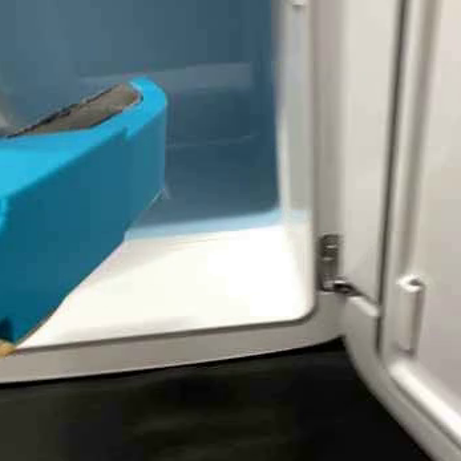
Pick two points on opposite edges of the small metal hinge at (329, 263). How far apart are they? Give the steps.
Real size: about 2.8 cm
Opposite edges: (320, 237), (341, 294)
Size in the image = sqrt((341 - 320)^2 + (294 - 237)^2) = 61 px
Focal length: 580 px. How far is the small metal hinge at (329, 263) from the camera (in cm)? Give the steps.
Distance = focal length * real size / size in the image = 580 * 2.8 / 61 = 26.6 cm
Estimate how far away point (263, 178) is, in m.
0.399
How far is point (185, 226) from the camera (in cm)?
36.7
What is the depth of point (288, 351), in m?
0.313
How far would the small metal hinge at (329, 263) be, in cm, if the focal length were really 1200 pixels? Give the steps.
Distance = focal length * real size / size in the image = 1200 * 2.8 / 61 = 55.1 cm
